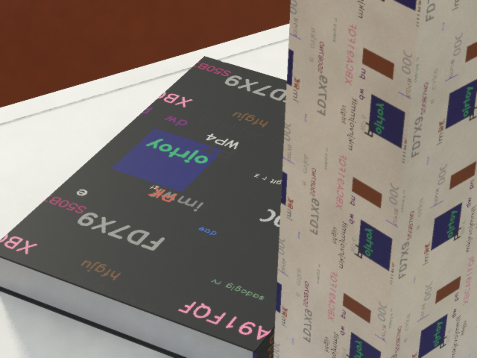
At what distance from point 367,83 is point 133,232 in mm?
214

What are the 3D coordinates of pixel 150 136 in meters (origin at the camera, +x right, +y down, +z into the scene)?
(-0.044, -0.021, 0.778)

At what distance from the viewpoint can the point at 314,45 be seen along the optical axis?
0.54m

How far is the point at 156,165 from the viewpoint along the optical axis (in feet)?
2.48

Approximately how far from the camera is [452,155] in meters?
0.55

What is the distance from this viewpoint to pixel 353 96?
53.6cm

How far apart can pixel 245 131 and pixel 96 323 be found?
0.14 meters

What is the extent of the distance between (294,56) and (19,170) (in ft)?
0.90

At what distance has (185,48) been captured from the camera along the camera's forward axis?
1609mm

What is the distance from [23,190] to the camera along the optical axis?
77.4 cm

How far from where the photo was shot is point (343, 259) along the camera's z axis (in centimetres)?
57.6

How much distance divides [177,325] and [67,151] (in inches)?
6.66

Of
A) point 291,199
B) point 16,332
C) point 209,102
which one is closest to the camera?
point 291,199

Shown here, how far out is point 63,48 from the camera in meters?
1.50

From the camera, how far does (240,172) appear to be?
0.75m

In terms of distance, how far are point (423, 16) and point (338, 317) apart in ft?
0.47

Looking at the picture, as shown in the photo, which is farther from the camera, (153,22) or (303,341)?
(153,22)

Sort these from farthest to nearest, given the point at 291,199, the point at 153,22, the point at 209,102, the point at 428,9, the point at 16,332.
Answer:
the point at 153,22 → the point at 209,102 → the point at 16,332 → the point at 291,199 → the point at 428,9

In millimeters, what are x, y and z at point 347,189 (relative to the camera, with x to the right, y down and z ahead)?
(39, 4, 558)

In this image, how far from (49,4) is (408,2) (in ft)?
3.29

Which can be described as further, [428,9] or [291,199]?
[291,199]

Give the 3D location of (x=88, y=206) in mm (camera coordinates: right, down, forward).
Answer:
(-70, 13, 728)

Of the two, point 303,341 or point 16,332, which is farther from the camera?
point 16,332
